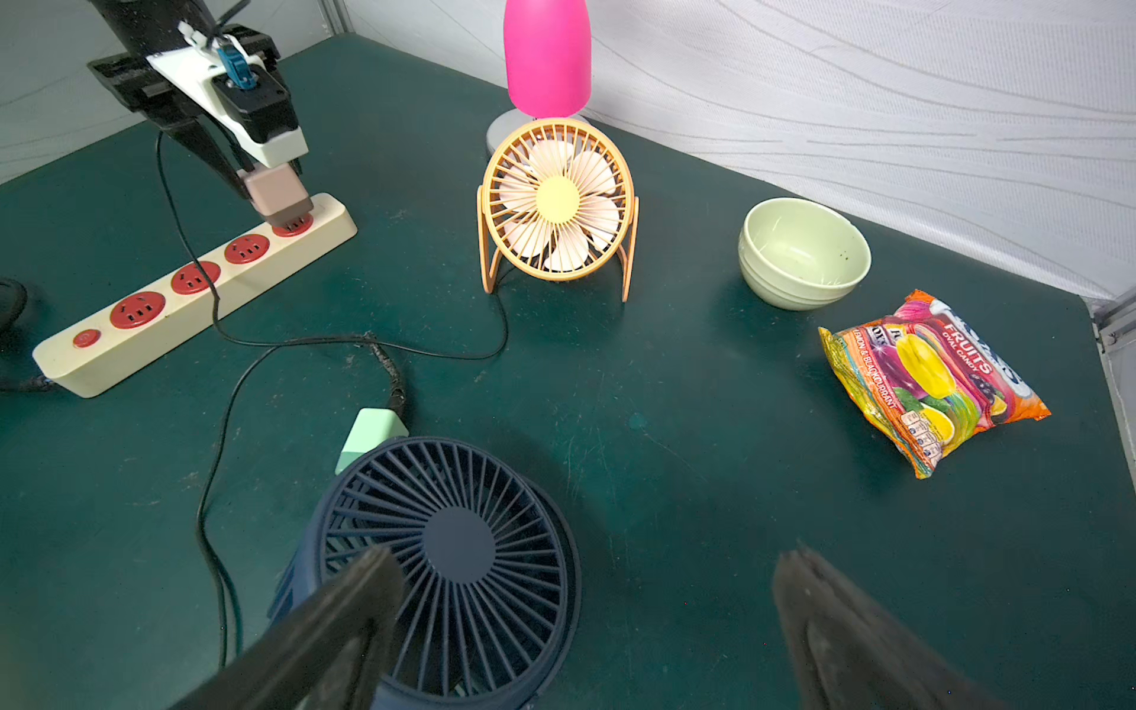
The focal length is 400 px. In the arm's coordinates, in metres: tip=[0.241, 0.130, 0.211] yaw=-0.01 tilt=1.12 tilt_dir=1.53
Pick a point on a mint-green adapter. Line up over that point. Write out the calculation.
Mint-green adapter: at (368, 430)
Where the gripper would land: (566, 626)
Offset right in the image: about -0.142 m
Offset up in the image: about 0.109 m
Image right, in the arm's axes = (cos(yaw), sin(yaw)) = (cos(-0.01), sin(-0.01)) = (1.000, -0.010)
Image up, in the arm's axes = (-sin(yaw), cos(yaw)) = (0.010, 1.000)
Move = offset right * image right + offset up * image up = -0.142 * (1.000, -0.010) + 0.109 * (0.010, 1.000) = (-0.141, 0.110) m
New position = tip + move = (0.241, 0.130) + (-0.141, 0.110) = (0.100, 0.240) m
Length of the move = sqrt((-0.141)^2 + 0.110^2) = 0.179 m
Already lined up (within 0.02 m)? 0.179 >= 0.02, so no
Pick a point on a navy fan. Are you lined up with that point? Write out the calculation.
Navy fan: at (457, 548)
Where the gripper would land: (566, 626)
Offset right in the image: about -0.054 m
Offset up in the image: about 0.026 m
Image right, in the arm's axes = (cos(yaw), sin(yaw)) = (cos(-0.01), sin(-0.01)) = (1.000, -0.010)
Image up, in the arm's axes = (-sin(yaw), cos(yaw)) = (0.010, 1.000)
Move = offset right * image right + offset up * image up = -0.054 * (1.000, -0.010) + 0.026 * (0.010, 1.000) = (-0.054, 0.027) m
New position = tip + move = (0.241, 0.130) + (-0.054, 0.027) = (0.187, 0.157) m
Length of the move = sqrt((-0.054)^2 + 0.027^2) = 0.060 m
Lined up (within 0.02 m)? 0.060 >= 0.02, so no
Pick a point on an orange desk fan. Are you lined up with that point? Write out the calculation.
Orange desk fan: at (557, 196)
Where the gripper would land: (566, 626)
Offset right in the image: about -0.018 m
Offset up in the image: about 0.297 m
Image right, in the arm's axes = (cos(yaw), sin(yaw)) = (cos(-0.01), sin(-0.01)) = (1.000, -0.010)
Image up, in the arm's axes = (-sin(yaw), cos(yaw)) = (0.010, 1.000)
Move = offset right * image right + offset up * image up = -0.018 * (1.000, -0.010) + 0.297 * (0.010, 1.000) = (-0.015, 0.297) m
New position = tip + move = (0.241, 0.130) + (-0.015, 0.297) = (0.226, 0.427) m
Length of the move = sqrt((-0.015)^2 + 0.297^2) = 0.297 m
Lined up (within 0.02 m)? 0.297 >= 0.02, so no
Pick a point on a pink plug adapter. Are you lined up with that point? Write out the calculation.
Pink plug adapter: at (273, 190)
Where the gripper would land: (566, 626)
Offset right in the image: about -0.272 m
Offset up in the image: about 0.299 m
Image right, in the arm's axes = (cos(yaw), sin(yaw)) = (cos(-0.01), sin(-0.01)) = (1.000, -0.010)
Image up, in the arm's axes = (-sin(yaw), cos(yaw)) = (0.010, 1.000)
Move = offset right * image right + offset up * image up = -0.272 * (1.000, -0.010) + 0.299 * (0.010, 1.000) = (-0.269, 0.302) m
New position = tip + move = (0.241, 0.130) + (-0.269, 0.302) = (-0.028, 0.432) m
Length of the move = sqrt((-0.269)^2 + 0.302^2) = 0.404 m
Lined up (within 0.02 m)? 0.404 >= 0.02, so no
